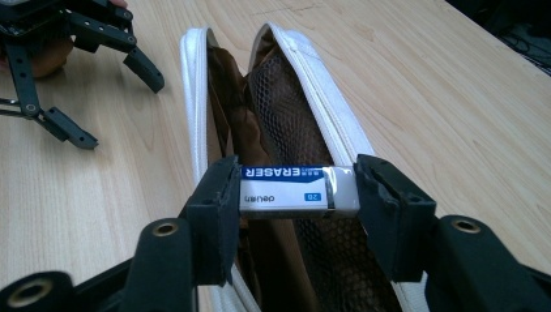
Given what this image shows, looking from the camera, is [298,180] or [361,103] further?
[361,103]

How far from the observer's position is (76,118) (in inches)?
10.07

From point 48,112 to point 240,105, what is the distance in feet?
0.487

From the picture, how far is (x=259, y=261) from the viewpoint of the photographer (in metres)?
0.196

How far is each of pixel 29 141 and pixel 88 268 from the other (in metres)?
0.130

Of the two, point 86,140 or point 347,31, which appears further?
point 347,31

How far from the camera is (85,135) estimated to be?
21.8 centimetres

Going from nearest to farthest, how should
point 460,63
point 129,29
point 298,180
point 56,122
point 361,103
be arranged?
point 298,180
point 56,122
point 129,29
point 361,103
point 460,63

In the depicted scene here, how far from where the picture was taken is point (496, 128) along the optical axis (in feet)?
0.989

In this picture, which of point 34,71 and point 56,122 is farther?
point 34,71

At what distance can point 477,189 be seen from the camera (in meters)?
0.255

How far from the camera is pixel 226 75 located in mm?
236

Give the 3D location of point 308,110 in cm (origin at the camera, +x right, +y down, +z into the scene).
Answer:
(2.1, -2.9, 17.8)

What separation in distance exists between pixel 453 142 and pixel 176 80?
0.289 m

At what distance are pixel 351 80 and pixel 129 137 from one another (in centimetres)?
23.7

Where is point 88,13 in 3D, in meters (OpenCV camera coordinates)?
(-0.158, -0.120, 0.237)

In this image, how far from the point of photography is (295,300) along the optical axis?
0.597ft

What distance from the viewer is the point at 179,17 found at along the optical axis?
14.03 inches

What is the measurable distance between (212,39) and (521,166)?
30.9 centimetres

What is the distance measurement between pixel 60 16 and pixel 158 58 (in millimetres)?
101

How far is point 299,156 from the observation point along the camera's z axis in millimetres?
178

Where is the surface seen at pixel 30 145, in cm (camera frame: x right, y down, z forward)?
(-20.6, -0.9, 23.6)

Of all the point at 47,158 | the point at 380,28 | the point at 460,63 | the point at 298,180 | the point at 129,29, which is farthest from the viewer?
the point at 380,28
